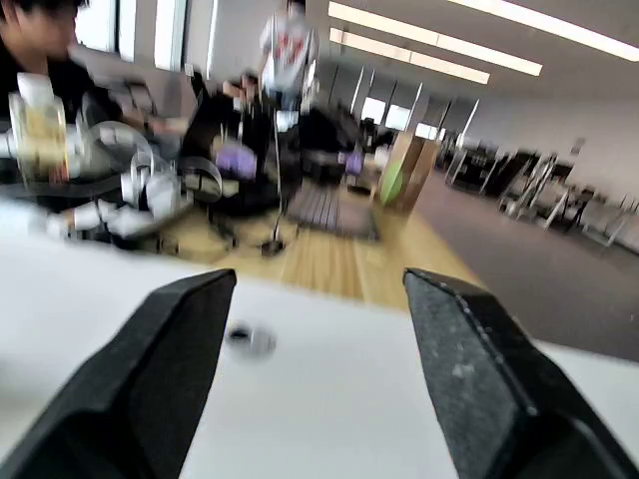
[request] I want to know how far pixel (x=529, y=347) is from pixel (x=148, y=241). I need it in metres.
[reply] Around 0.505 metres
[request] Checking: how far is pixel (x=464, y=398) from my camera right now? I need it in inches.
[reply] Around 2.5 inches
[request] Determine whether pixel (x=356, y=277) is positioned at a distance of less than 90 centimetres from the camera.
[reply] Yes
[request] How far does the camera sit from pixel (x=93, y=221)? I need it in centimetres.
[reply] Around 45.3 centimetres
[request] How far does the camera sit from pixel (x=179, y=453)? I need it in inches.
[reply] Around 2.7 inches
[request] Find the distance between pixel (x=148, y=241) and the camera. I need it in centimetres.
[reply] Around 46.2 centimetres
